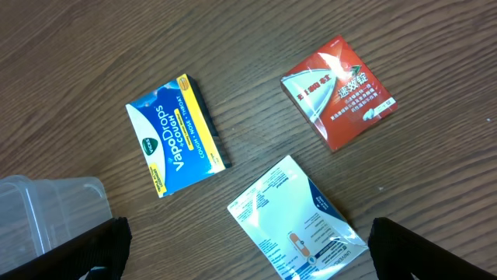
In the photo, does the box at (173, 125) appear to the left of the hand? -> yes
Depth estimate for the box at (173, 125), please. (Unit: cm) -> ~27.0 centimetres
What's the remaining forward stroke to the container at (52, 209) (cm)? -> ~10.2 centimetres
Side offset from my fingertips to the container at (52, 209) (cm)? -> 17.2 centimetres to the left
